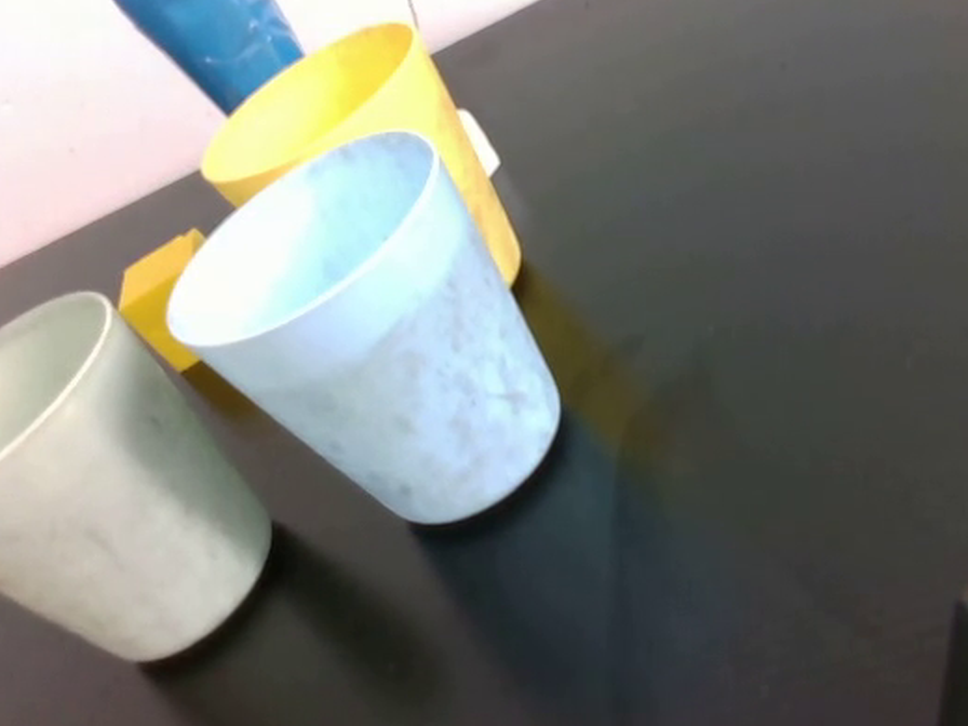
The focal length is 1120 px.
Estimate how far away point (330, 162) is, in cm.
28.7
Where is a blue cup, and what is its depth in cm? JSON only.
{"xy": [373, 332], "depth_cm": 23.3}
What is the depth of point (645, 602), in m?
0.23
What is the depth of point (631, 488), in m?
0.25
